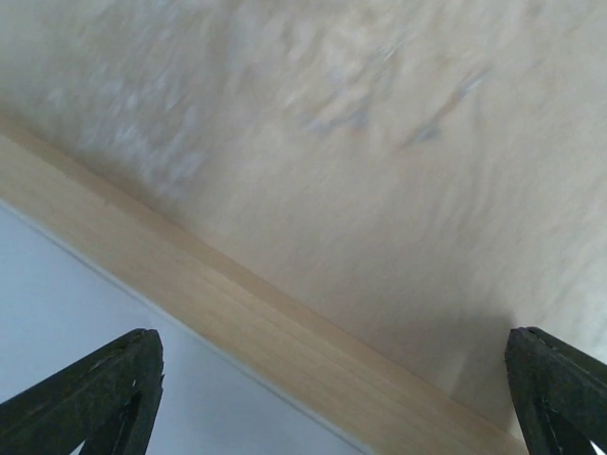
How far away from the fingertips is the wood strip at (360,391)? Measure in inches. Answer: 0.5 in
